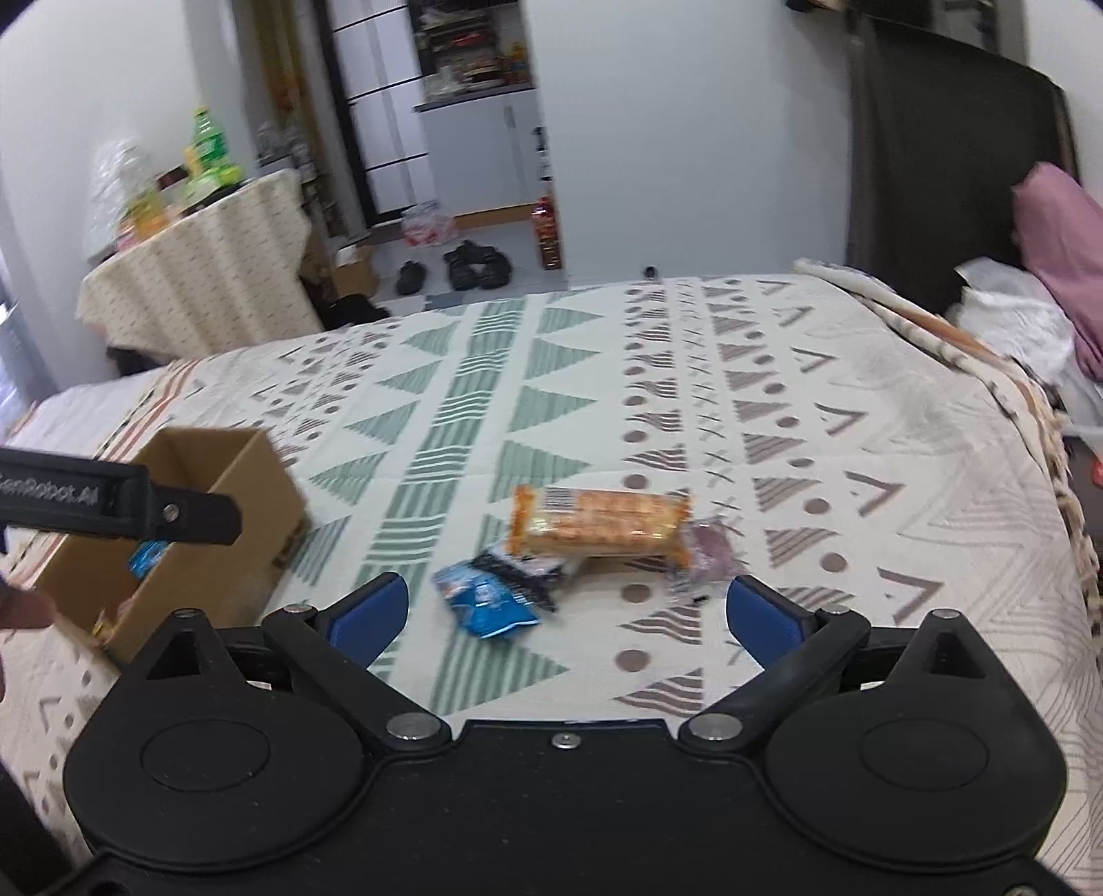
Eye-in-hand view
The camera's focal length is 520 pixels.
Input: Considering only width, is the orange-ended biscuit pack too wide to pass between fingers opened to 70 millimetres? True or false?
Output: False.
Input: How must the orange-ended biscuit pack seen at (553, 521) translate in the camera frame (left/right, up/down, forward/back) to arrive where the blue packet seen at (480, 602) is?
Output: Left: 40 millimetres, down: 45 millimetres, back: 7 millimetres.
